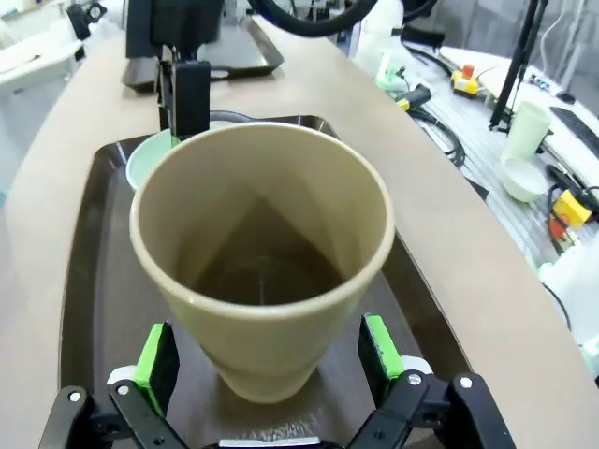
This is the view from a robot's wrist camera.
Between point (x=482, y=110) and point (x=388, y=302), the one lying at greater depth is point (x=482, y=110).
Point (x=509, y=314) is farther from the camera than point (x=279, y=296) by 5.3 centimetres.
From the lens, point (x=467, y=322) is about 26.5 centimetres away.
